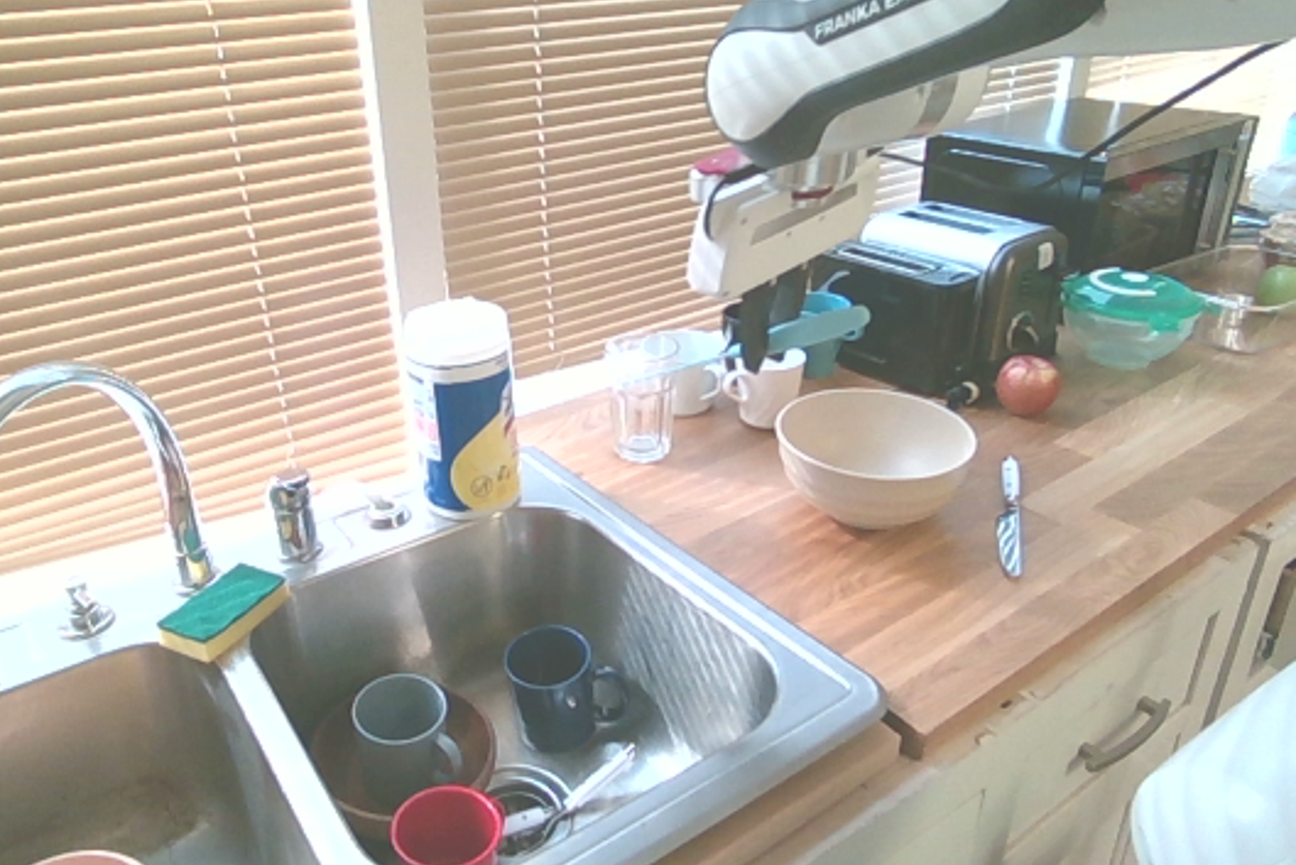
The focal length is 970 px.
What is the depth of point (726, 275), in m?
0.711
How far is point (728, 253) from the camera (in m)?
0.702
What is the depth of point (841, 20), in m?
0.506
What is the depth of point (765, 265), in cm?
74.0
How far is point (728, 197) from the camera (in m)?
0.698
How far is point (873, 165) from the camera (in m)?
0.764
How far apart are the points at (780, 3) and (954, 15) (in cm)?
12.0
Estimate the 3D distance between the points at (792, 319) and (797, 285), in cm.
3.3
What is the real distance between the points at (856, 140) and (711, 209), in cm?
12.7
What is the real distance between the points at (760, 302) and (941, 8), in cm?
34.1
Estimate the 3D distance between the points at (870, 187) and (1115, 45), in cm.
35.4
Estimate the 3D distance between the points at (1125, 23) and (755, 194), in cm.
29.9
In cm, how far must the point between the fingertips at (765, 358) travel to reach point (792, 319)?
4.2
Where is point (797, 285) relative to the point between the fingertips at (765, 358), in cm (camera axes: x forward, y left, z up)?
-3.8, -1.6, 6.0
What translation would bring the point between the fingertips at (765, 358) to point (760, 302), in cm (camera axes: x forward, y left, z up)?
-5.6, 1.9, 4.5
